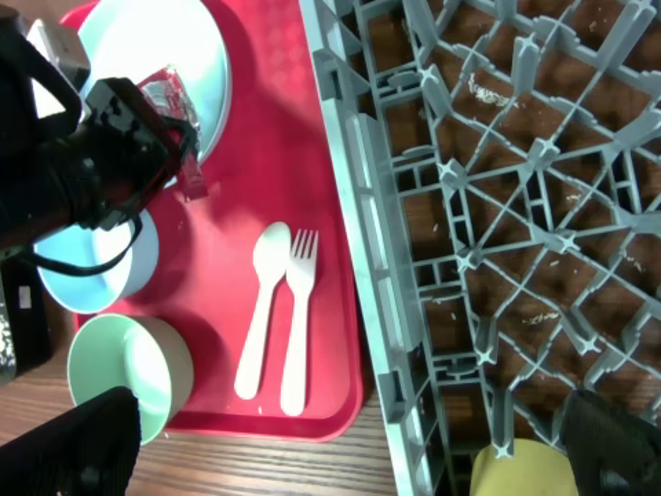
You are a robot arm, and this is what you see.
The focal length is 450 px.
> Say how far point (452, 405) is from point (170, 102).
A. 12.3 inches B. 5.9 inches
A
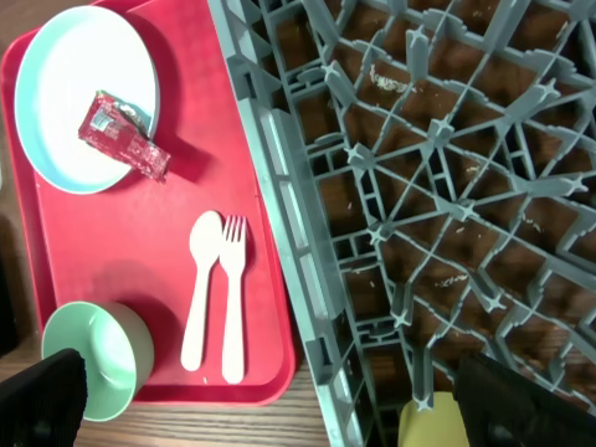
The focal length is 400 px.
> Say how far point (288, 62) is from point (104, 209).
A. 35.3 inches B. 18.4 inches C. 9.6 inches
C
